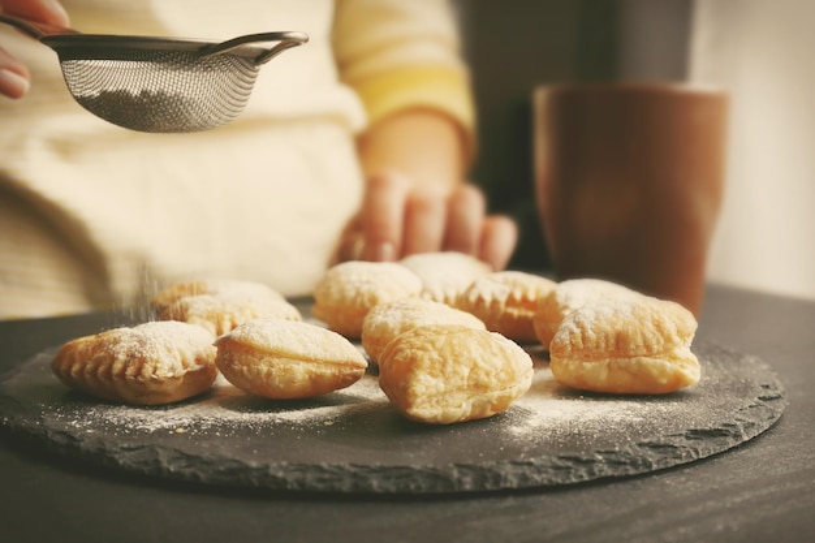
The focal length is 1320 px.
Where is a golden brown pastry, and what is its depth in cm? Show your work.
Position in the image: (139, 363)
Edges: (51, 366), (214, 360)
Apparent size = sqrt((214 - 51)^2 + (366 - 360)^2) = 163 px
Physical size ≈ 5.9 cm
Distance from the camera = focal length * physical size / apparent size = 1320 * 5.9 / 163 = 47.8 cm
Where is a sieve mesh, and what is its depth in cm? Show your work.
Position in the image: (162, 87)
Edges: (65, 82), (250, 90)
Apparent size = sqrt((250 - 65)^2 + (90 - 82)^2) = 185 px
Physical size ≈ 7.5 cm
Distance from the camera = focal length * physical size / apparent size = 1320 * 7.5 / 185 = 53.5 cm
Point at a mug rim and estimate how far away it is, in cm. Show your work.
Position in the image: (633, 86)
Edges: (534, 86), (727, 89)
Apparent size = sqrt((727 - 534)^2 + (89 - 86)^2) = 193 px
Physical size ≈ 9.2 cm
Distance from the camera = focal length * physical size / apparent size = 1320 * 9.2 / 193 = 62.9 cm
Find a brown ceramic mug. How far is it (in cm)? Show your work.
Position in the image: (630, 182)
Edges: (607, 83), (662, 297)
Apparent size = sqrt((662 - 607)^2 + (297 - 83)^2) = 221 px
Physical size ≈ 10.9 cm
Distance from the camera = focal length * physical size / apparent size = 1320 * 10.9 / 221 = 65.1 cm
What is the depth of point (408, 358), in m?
0.454
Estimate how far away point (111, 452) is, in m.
0.431
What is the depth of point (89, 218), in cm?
72.8
